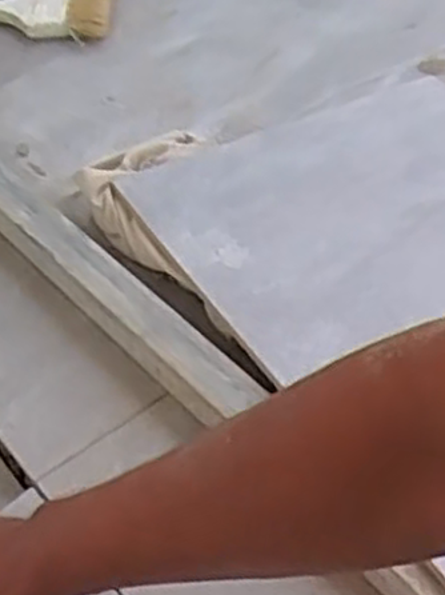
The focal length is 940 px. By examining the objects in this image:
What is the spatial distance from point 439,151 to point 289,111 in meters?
0.160

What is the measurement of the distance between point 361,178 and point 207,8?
366 millimetres

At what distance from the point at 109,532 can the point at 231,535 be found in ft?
0.203

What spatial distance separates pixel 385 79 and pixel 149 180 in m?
0.297

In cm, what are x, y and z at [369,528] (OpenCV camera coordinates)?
(5.6, 8.8, 35.5)

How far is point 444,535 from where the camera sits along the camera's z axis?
1.128 ft

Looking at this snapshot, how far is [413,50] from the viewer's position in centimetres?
96.6

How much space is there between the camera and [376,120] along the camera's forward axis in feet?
2.767

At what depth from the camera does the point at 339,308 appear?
66.1cm

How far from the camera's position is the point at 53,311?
0.741 metres

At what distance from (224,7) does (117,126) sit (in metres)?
0.233

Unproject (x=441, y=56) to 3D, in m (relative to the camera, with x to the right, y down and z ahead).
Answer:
(0.221, -0.243, 0.949)

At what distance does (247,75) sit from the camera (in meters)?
0.946

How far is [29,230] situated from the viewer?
2.488 feet

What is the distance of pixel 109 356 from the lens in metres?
0.705

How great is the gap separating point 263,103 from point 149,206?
0.227m

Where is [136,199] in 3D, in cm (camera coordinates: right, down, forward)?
(-6.9, -7.8, 74.8)

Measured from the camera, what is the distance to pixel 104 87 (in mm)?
949
